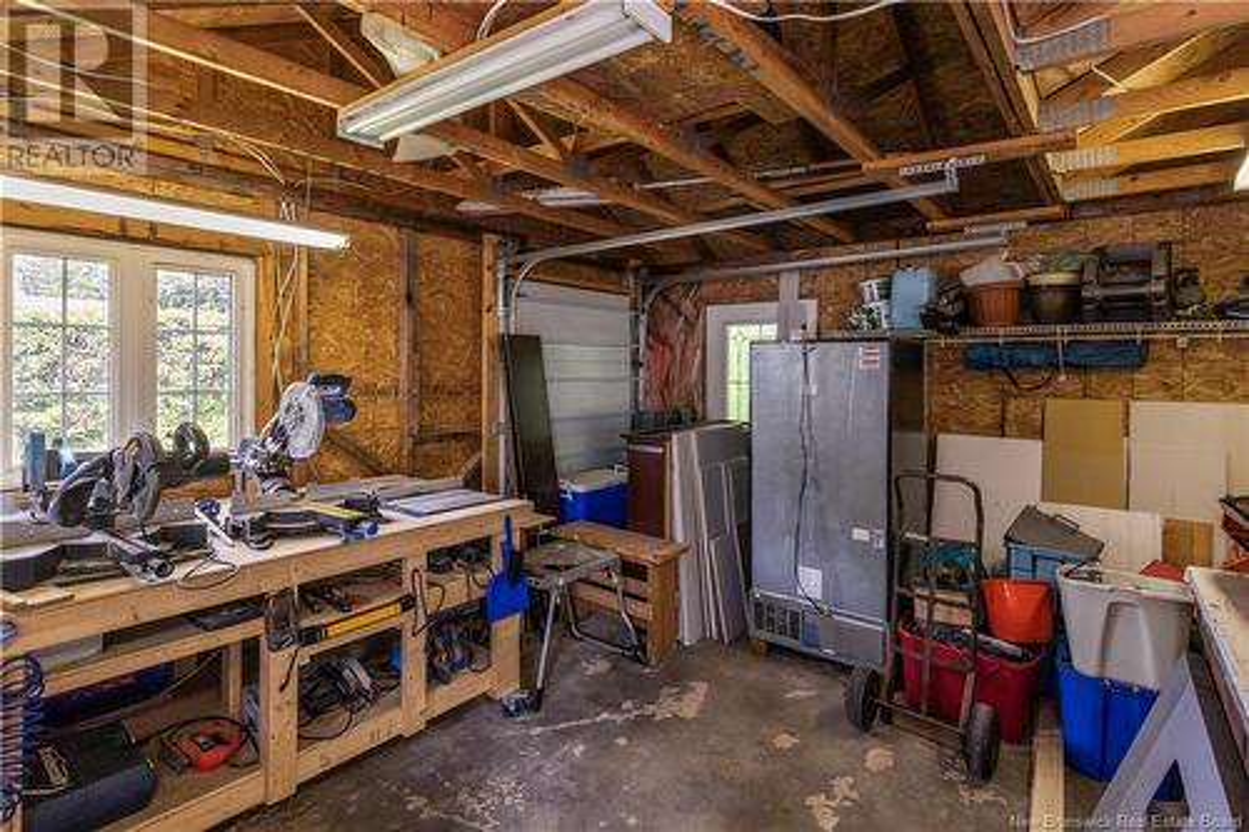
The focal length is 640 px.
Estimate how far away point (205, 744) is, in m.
2.42
